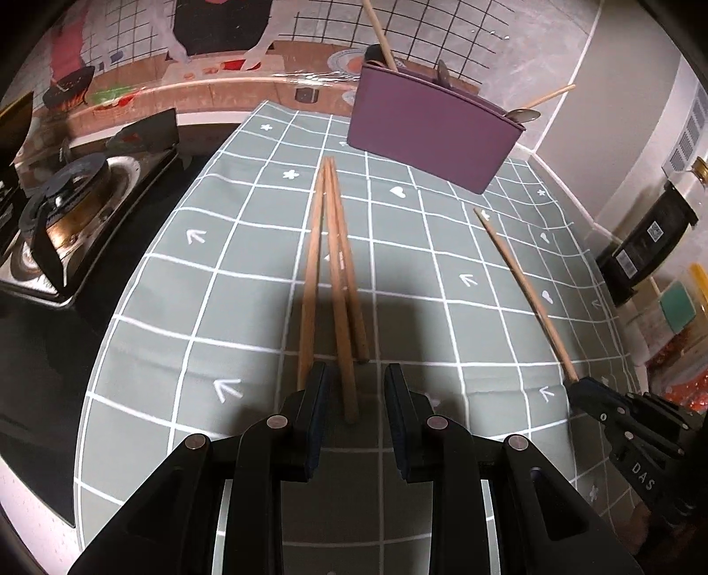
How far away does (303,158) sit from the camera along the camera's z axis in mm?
247

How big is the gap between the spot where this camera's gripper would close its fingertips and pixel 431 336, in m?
0.054

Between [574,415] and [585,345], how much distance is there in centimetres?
8.1

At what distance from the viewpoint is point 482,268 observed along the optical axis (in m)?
0.206

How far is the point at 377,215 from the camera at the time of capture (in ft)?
0.697

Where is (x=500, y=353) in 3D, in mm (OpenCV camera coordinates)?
(96, 36, 160)

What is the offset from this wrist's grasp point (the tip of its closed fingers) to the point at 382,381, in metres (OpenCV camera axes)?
(0.014, 0.007, 0.004)

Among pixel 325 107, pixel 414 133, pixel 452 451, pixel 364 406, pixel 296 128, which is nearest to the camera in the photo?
pixel 452 451

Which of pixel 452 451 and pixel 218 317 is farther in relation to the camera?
pixel 218 317

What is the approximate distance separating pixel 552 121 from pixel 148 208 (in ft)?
1.860

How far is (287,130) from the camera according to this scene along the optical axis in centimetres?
27.4

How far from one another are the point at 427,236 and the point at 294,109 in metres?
0.286

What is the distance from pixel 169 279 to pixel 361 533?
169mm

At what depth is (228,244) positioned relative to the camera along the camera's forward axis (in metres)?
0.162

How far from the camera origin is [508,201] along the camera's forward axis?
0.301 meters

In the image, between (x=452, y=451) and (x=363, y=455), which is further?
(x=363, y=455)

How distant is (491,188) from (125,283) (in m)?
0.399

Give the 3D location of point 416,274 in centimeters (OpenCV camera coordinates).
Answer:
(4.2, -1.7, 18.4)

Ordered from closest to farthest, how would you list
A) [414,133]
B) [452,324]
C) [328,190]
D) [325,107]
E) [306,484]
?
[306,484] < [452,324] < [328,190] < [414,133] < [325,107]

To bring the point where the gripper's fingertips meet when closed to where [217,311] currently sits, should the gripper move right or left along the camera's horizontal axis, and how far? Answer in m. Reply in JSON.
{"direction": "left", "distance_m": 0.075}

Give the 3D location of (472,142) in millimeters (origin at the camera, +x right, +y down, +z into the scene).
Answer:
(125, -168, 238)

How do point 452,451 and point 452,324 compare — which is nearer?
point 452,451

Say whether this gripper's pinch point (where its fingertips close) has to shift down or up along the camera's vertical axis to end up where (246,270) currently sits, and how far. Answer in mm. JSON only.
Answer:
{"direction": "up", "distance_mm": 52}

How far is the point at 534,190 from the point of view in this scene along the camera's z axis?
323mm

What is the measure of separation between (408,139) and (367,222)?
0.137m

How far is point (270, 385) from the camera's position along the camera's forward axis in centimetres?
12.1

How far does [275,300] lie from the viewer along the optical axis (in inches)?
5.88
